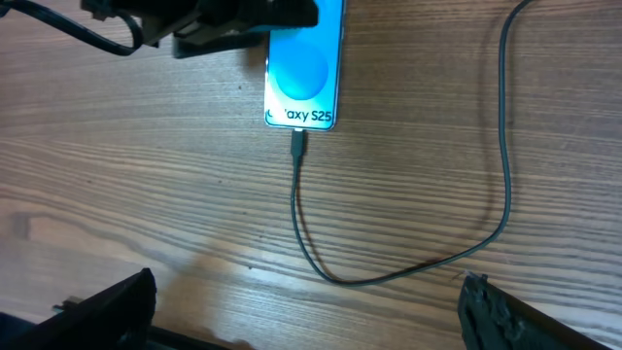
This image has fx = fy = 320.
Can you tell me the distance from the gripper's fingers to the phone at (303, 68)?
~230 millimetres
